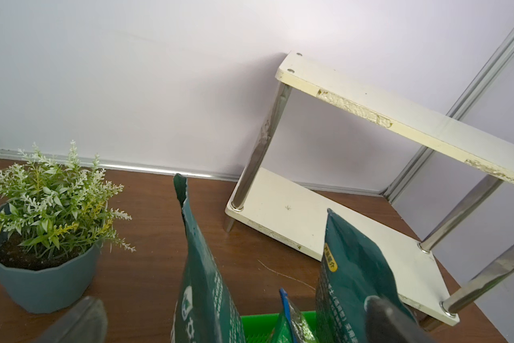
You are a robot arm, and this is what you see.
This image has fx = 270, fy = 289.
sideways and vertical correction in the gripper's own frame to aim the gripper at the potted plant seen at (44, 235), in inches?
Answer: 8.1 in left, 5.0 in down
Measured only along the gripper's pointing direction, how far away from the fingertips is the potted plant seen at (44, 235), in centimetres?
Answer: 16.4 cm
